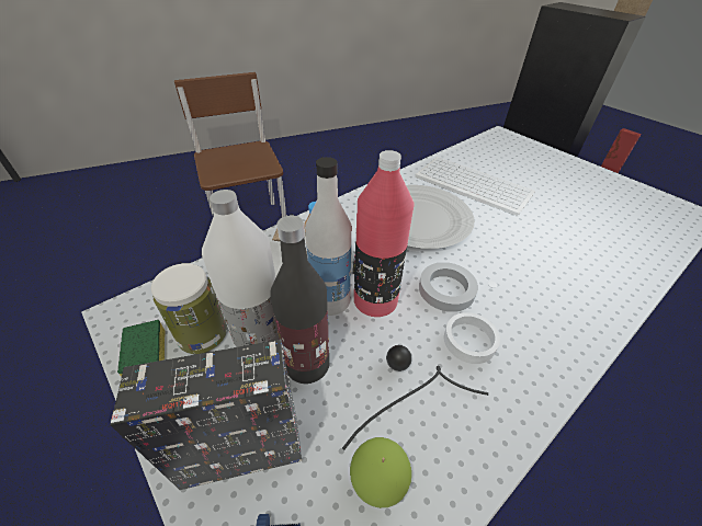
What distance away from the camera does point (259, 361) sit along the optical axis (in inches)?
15.35

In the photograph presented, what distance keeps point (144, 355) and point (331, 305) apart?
1.047ft

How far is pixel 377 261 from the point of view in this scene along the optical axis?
597mm

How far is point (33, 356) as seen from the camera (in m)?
1.681

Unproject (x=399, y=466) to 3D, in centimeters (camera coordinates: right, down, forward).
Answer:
(6.0, 24.9, 45.0)

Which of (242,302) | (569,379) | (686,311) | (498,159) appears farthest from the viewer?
(686,311)

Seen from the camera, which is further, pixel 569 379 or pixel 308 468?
pixel 569 379

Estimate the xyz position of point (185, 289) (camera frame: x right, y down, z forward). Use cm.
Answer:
(-24.7, 4.0, 55.0)

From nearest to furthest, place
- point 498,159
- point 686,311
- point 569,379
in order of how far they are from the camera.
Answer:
point 569,379 → point 498,159 → point 686,311

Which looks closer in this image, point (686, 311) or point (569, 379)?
point (569, 379)

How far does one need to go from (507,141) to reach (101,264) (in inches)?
86.22

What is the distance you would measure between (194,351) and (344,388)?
0.262 meters

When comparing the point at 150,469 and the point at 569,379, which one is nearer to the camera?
the point at 150,469

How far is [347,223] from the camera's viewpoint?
581 mm

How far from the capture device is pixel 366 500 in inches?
17.54

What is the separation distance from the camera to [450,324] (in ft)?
2.165

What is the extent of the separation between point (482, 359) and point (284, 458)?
1.154 feet

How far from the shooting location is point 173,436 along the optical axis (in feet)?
1.254

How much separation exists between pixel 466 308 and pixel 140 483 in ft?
4.439

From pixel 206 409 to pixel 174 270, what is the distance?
0.291 m

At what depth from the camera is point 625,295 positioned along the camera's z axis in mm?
751

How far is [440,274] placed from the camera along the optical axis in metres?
0.774

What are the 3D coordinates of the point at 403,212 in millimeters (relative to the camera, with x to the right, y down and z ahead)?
(77, -75, 541)
